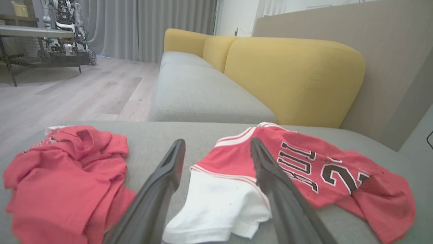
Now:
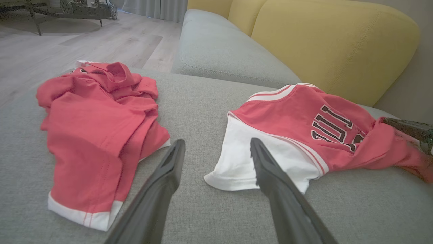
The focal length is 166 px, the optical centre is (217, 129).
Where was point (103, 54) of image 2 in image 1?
[81, 100]
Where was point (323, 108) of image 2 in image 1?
[283, 145]
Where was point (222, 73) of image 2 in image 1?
[197, 113]
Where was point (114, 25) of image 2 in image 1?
[93, 70]
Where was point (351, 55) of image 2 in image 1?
[310, 85]
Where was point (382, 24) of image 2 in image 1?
[330, 58]
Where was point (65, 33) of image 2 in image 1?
[42, 82]
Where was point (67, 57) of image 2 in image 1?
[43, 107]
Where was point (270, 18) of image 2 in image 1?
[238, 56]
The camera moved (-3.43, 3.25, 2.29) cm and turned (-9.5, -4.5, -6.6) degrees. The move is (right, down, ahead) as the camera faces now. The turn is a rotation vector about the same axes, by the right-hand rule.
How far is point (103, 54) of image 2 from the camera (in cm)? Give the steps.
Same point in image 1: (81, 100)
Lens distortion: small
Without the rotation = (81, 100) rotated by (9.5, 4.5, 6.6) degrees = (101, 58)
Shift in y = 58 - 54 = 4 px, too small to triangulate
Depth by eye ≈ 128.7 cm
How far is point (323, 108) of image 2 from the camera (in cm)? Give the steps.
Same point in image 1: (283, 145)
Lens distortion: small
Without the rotation = (283, 145) rotated by (9.5, 4.5, 6.6) degrees = (297, 126)
Shift in x = 297 - 323 = -26 px
Pixels from centre = 297 - 217 = 80 px
Depth = (focal length × move right - pixels from centre × move ahead) / shift = (166 × (-3.43) - 80 × 2.29) / (-26) = (-569.38 - 183.2) / (-26) = -752.58 / (-26) = 28.9 cm
